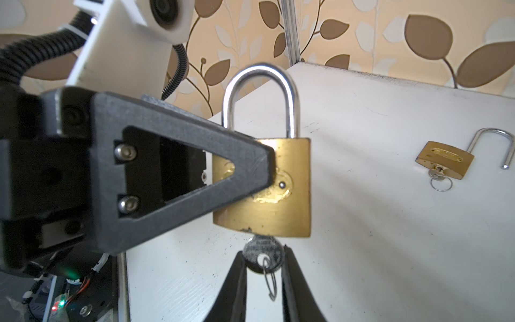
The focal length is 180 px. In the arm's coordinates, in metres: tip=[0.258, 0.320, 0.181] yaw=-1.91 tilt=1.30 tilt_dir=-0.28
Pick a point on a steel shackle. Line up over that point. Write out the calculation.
Steel shackle: pixel (260, 69)
Spot straight below the gripper: (261, 259)
Error right in the image ≈ 0.016 m
Error up in the image ≈ 0.048 m
Image right, in the arm's axes = (cos(yaw), sin(yaw)) = (cos(-1.91), sin(-1.91)) = (-0.333, -0.943)
Image up, in the arm's axes = (-sin(yaw), cos(yaw)) = (0.943, -0.333)
Move = error right * image right + error up * image up = 0.016 * (-0.333, -0.943) + 0.048 * (0.943, -0.333) = (0.040, -0.031) m
Goal = tip + move = (0.258, 0.320) + (0.040, -0.031) = (0.298, 0.289) m
Length of the move = sqrt(0.040^2 + (-0.031)^2) = 0.051 m
Lined up before the move (within 0.02 m)? 0.051 >= 0.02, so no
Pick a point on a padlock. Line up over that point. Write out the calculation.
Padlock: pixel (274, 212)
Spot straight below the gripper: (261, 259)
Error right in the image ≈ 0.013 m
Error up in the image ≈ 0.006 m
Image right, in the arm's axes = (cos(yaw), sin(yaw)) = (cos(-1.91), sin(-1.91)) = (-0.333, -0.943)
Image up, in the arm's axes = (-sin(yaw), cos(yaw)) = (0.943, -0.333)
Move = error right * image right + error up * image up = 0.013 * (-0.333, -0.943) + 0.006 * (0.943, -0.333) = (0.001, -0.014) m
Goal = tip + move = (0.258, 0.320) + (0.001, -0.014) = (0.259, 0.306) m
Length of the move = sqrt(0.001^2 + (-0.014)^2) = 0.014 m
Lined up before the move (within 0.02 m)? 0.014 < 0.02, so yes
